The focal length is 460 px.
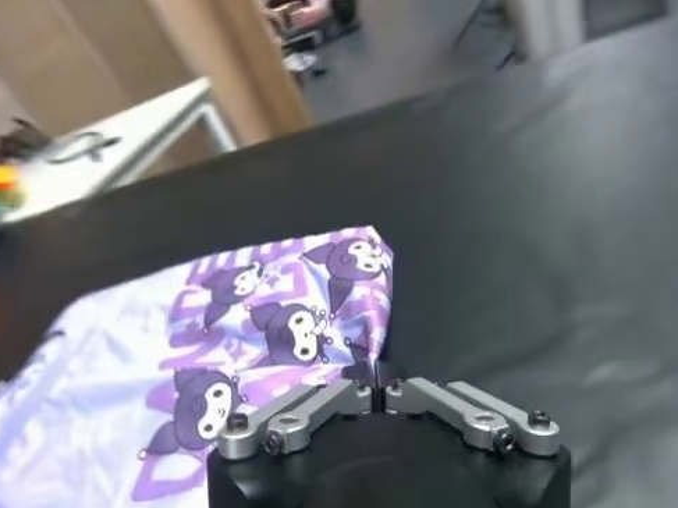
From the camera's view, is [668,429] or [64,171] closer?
[668,429]

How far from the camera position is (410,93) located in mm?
2788

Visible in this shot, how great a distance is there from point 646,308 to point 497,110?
0.787ft

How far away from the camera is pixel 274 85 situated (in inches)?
87.27

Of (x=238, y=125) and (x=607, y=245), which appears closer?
(x=607, y=245)

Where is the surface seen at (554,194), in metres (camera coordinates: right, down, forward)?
(0.134, -0.037, 0.280)

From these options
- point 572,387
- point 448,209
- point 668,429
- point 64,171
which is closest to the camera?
point 668,429

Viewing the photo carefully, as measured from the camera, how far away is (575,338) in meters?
0.202

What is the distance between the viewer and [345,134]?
0.485m

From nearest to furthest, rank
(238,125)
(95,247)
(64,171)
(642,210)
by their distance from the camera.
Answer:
(642,210) → (95,247) → (64,171) → (238,125)

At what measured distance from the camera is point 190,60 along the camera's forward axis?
1.889 m

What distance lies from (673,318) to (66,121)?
267.9cm

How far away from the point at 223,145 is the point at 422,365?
114.3 centimetres

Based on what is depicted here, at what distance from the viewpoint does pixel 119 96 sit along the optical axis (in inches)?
86.24

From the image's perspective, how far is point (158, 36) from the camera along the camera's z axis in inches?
73.10

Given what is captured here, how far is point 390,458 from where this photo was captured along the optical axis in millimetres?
145

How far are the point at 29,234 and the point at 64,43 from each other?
1.778 meters

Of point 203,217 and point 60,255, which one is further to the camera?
point 60,255

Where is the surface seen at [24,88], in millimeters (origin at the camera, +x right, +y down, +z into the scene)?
(-1490, -783, 2207)

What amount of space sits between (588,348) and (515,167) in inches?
6.25

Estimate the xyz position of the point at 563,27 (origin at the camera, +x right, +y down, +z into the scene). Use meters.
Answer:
(0.500, -0.505, 1.011)

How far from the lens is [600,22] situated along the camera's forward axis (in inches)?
95.83

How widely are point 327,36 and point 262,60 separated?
307.8 cm
